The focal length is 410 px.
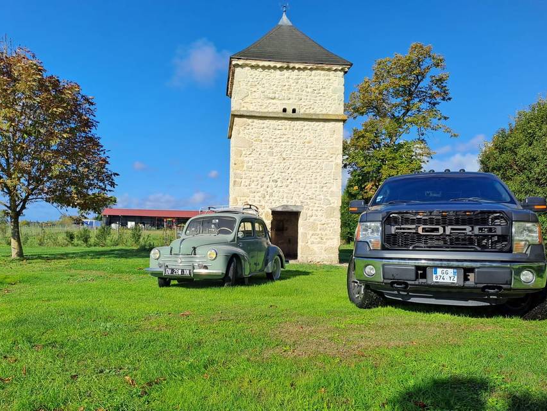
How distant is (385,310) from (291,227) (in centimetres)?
1615

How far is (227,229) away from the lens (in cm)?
944

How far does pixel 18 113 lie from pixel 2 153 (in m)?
1.58

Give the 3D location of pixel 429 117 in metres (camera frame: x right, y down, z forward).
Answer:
(9.71, -5.50, 26.04)

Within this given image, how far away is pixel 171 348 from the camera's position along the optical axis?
389 cm

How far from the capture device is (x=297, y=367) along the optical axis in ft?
11.2

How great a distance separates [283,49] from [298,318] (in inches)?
628

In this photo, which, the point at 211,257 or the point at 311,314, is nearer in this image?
the point at 311,314

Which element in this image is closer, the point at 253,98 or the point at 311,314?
the point at 311,314

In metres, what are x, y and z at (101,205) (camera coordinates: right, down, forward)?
(-6.96, -0.01, 16.51)

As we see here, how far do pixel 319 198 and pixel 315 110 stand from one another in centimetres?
388

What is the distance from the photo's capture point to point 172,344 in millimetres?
4008

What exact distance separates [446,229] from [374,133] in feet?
72.3

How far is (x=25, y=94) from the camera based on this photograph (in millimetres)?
14569

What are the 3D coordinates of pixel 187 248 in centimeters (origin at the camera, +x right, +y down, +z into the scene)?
(-178, 90, 849)

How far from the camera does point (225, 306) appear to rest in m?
6.29

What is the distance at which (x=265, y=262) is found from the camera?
10.1 m

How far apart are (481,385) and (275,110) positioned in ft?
52.7

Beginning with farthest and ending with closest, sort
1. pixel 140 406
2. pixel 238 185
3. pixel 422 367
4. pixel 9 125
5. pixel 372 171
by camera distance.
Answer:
pixel 372 171
pixel 238 185
pixel 9 125
pixel 422 367
pixel 140 406

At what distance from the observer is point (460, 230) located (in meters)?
5.11

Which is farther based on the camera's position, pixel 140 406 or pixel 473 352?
pixel 473 352

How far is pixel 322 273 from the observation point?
12415mm

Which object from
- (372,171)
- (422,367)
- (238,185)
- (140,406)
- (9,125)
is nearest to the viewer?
(140,406)
